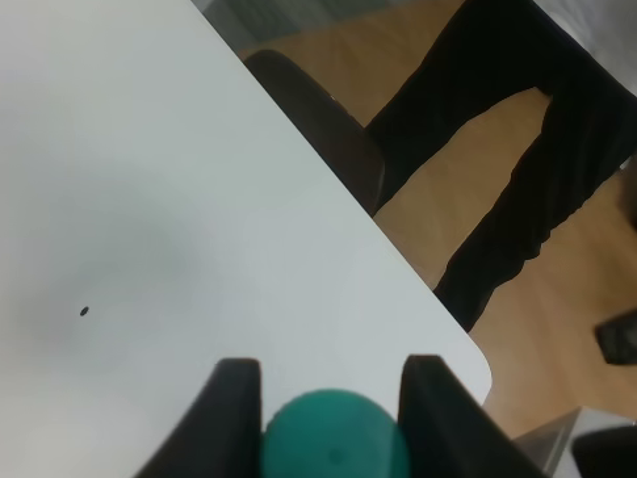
1. For this image, is the white table near 40,163 less than 0.3 meters away from the camera? Answer yes or no.
No.
2. For this image, is the dark chair near 322,131 less than 0.93 meters away from the camera? Answer yes or no.
No.
3. For this image, is the standing person near 564,97 less than 3 meters away from the camera? Answer yes or no.
Yes.
4. For this image, is the point at 526,323 less than 4 meters away from the camera? Answer yes or no.
Yes.
